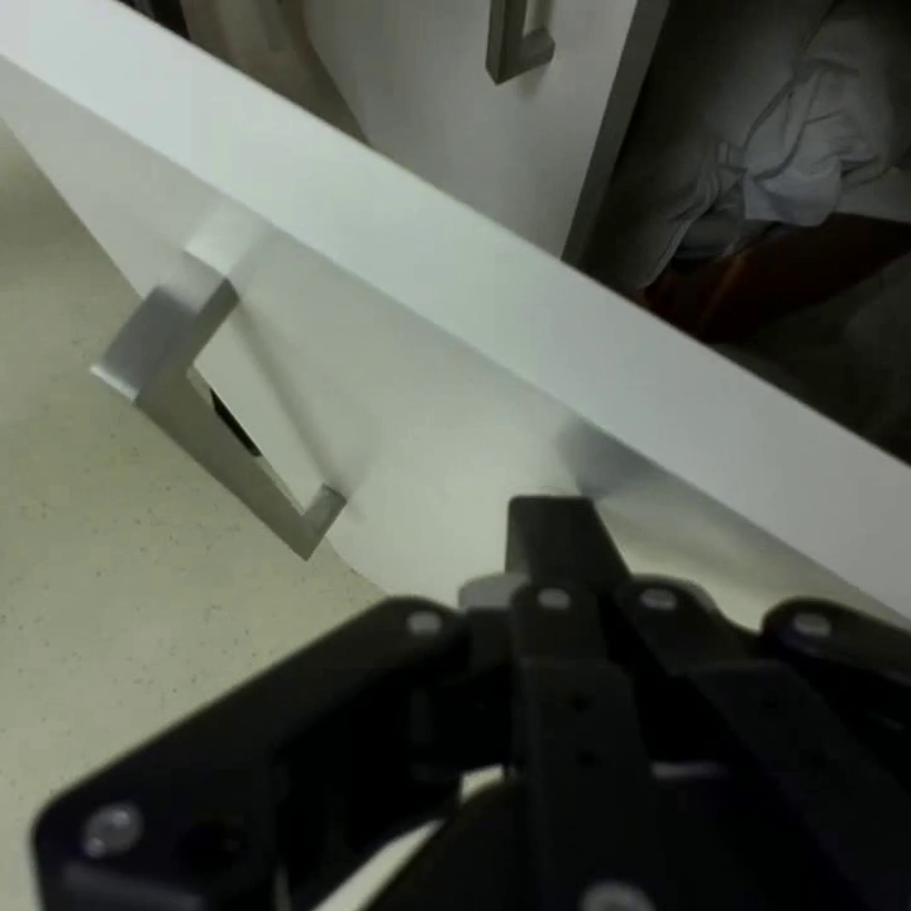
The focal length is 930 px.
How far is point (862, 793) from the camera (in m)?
0.08
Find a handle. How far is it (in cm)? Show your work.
Pixel: (516, 48)
Edge pixels: (489, 42), (553, 42)
Size in the image = 553 - 489 = 64 px
Physical size ≈ 3.3 cm
Depth = focal length × physical size / size in the image = 930 × 3.3 / 64 = 48.0 cm
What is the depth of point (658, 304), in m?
0.85
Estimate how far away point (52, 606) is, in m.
0.97
